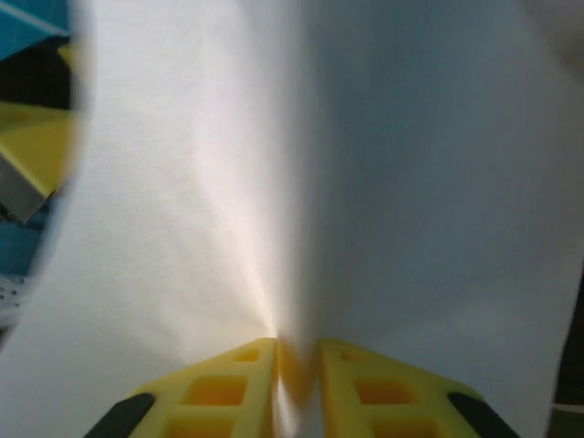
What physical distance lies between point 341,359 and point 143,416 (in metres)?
0.04

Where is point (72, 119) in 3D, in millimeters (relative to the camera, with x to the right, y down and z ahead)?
(-101, -47, 161)

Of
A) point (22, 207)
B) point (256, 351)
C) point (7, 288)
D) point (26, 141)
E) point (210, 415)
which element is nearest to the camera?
point (210, 415)

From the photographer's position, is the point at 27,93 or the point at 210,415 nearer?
the point at 210,415

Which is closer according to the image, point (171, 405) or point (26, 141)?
point (171, 405)

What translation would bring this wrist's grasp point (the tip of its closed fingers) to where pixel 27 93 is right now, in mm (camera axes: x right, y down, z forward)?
(-153, -108, 108)

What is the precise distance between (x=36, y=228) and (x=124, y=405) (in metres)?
0.78

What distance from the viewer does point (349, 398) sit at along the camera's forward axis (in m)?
0.06

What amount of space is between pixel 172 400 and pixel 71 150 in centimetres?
14.6

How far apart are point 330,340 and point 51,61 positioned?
229 millimetres

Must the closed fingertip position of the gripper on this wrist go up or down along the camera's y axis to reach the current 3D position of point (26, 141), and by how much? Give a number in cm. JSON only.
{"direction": "up", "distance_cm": 7.0}

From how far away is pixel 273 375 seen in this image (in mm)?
72

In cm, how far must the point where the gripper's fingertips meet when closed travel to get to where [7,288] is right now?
53.4

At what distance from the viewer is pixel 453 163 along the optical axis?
0.489ft

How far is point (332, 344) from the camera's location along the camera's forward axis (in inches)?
3.30

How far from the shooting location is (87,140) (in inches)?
6.76

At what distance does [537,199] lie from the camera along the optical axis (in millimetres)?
155

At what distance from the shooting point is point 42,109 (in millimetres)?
162

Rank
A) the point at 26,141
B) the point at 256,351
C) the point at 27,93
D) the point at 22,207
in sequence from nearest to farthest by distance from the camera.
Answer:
1. the point at 256,351
2. the point at 26,141
3. the point at 22,207
4. the point at 27,93

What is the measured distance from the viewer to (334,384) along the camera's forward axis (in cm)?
6.6

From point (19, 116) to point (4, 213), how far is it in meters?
0.06

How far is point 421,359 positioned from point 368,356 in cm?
8.3

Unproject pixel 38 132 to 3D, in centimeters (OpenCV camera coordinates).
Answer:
(-11.1, -3.9, 15.4)

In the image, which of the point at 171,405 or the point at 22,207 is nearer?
the point at 171,405

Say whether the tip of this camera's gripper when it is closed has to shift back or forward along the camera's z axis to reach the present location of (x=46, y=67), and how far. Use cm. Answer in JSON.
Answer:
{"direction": "forward", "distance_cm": 11.5}

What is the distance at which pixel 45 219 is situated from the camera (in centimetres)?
68.9

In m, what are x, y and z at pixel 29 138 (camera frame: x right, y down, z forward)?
(-0.114, -0.037, 0.153)
